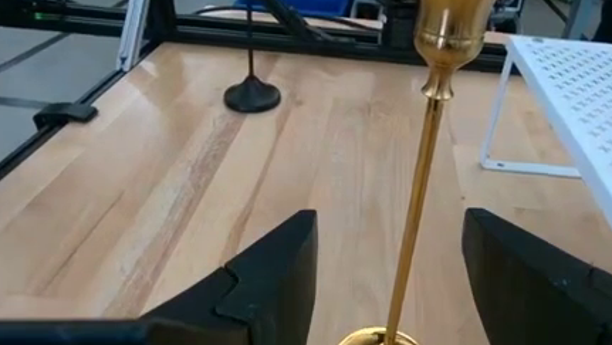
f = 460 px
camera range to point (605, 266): 353 millimetres
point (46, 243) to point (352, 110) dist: 338 millimetres
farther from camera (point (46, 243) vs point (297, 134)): point (297, 134)
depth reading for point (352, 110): 551 millimetres
